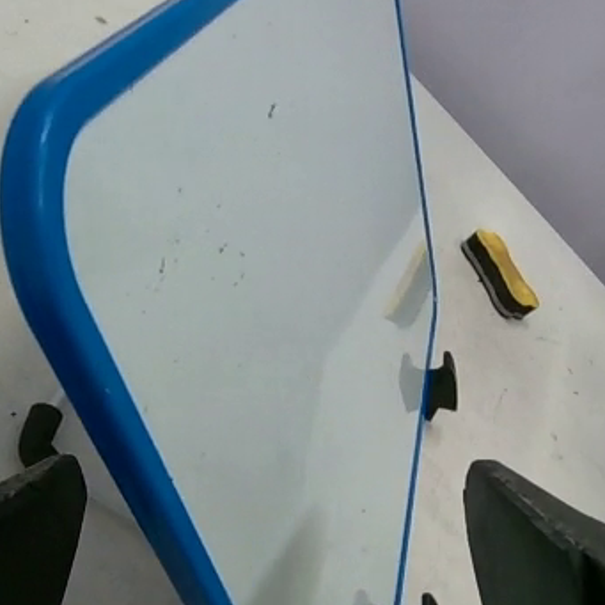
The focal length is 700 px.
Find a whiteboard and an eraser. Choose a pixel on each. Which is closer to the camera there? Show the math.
Whiteboard: pixel (256, 282), depth ≈ 13.7 cm
Eraser: pixel (499, 274), depth ≈ 51.7 cm
Depths: 13.7 < 51.7
Answer: whiteboard
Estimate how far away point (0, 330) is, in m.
0.24
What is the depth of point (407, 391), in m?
0.31
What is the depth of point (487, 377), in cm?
44.9
